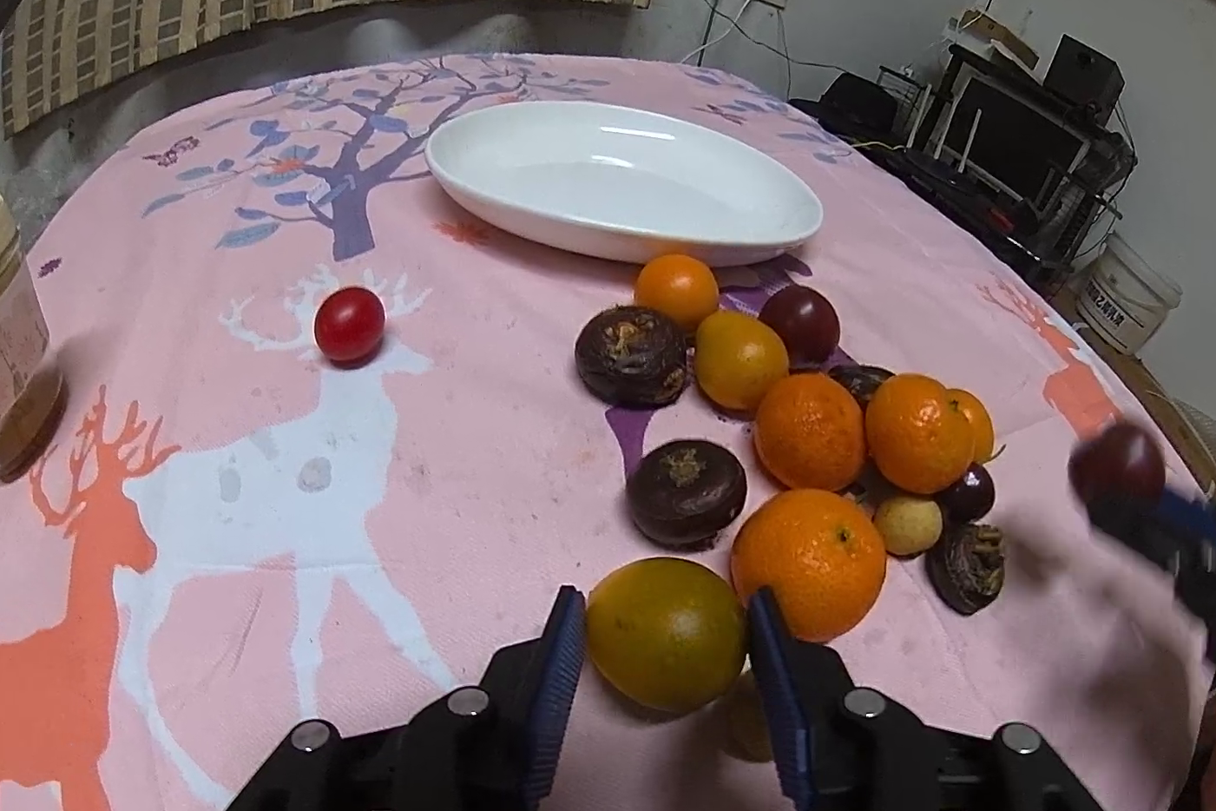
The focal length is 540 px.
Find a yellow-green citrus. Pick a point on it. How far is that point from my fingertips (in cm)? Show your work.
Where the fingertips would meet: at (663, 610), depth ≈ 13.1 cm
Yellow-green citrus: at (664, 625), depth ≈ 10.9 cm
Ahead = object depth − fingertip depth = 10.9 − 13.1 = -2.2 cm
Right of the fingertips ≈ 0.0 cm
Down from the fingertips ≈ -0.3 cm
Total distance = √(ahead² + right² + down²) = √((-2.2)² + 0.0² + (-0.3)²) = 2.2 cm
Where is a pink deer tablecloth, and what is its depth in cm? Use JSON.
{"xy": [464, 456], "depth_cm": 17.0}
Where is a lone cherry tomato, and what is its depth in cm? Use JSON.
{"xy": [350, 323], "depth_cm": 17.2}
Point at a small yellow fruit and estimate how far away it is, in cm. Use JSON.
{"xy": [746, 721], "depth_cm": 12.3}
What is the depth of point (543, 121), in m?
0.34
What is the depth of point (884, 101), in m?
1.02
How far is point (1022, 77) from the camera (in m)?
0.89
